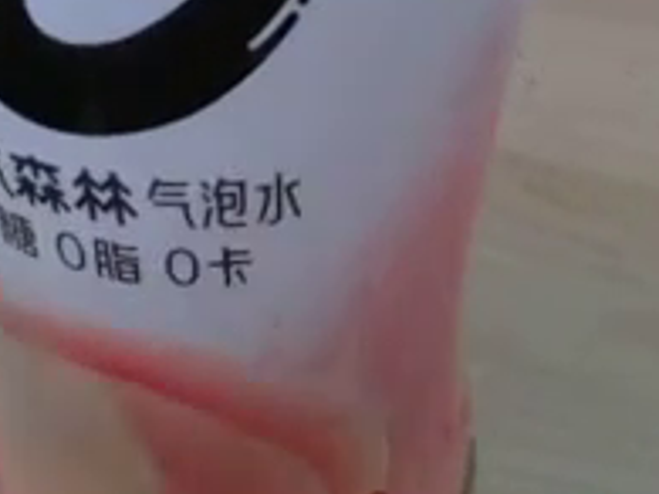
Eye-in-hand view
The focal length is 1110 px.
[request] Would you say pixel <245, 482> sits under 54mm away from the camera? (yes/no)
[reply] no
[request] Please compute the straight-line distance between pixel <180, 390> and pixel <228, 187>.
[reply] 26mm
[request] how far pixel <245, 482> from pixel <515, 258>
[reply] 157mm
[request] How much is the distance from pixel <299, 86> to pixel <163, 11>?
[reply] 12mm
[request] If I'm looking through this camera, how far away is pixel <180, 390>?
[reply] 104mm
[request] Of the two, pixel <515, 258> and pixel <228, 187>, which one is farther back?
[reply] pixel <515, 258>
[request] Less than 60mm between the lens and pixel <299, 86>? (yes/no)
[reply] no
